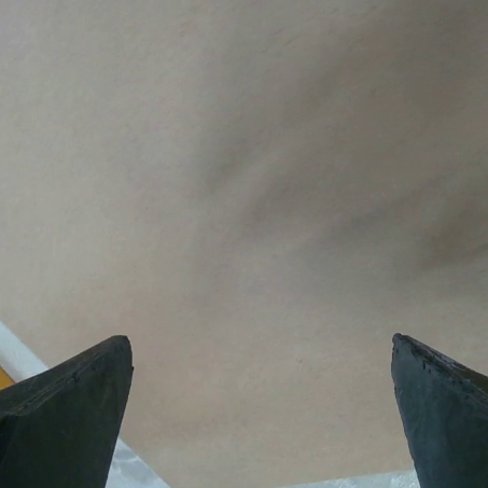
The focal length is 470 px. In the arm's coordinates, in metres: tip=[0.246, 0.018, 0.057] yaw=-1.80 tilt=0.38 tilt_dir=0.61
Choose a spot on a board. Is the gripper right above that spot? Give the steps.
Board: pixel (318, 194)
Where the gripper would land: (292, 275)
Error right in the image ≈ 0.008 m
Error up in the image ≈ 0.036 m
Image right, in the arm's axes = (cos(yaw), sin(yaw)) = (cos(-1.80), sin(-1.80)) = (-0.227, -0.974)
Image up, in the arm's axes = (-sin(yaw), cos(yaw)) = (0.974, -0.227)
Move = error right × image right + error up × image up = 0.008 × (-0.227, -0.974) + 0.036 × (0.974, -0.227) = (0.033, -0.016) m
New position = tip + move = (0.246, 0.018) + (0.033, -0.016) = (0.279, 0.002) m
Length of the move = √(0.033² + (-0.016)²) = 0.037 m
Lined up (within 0.02 m)? 0.037 ≥ 0.02, so no
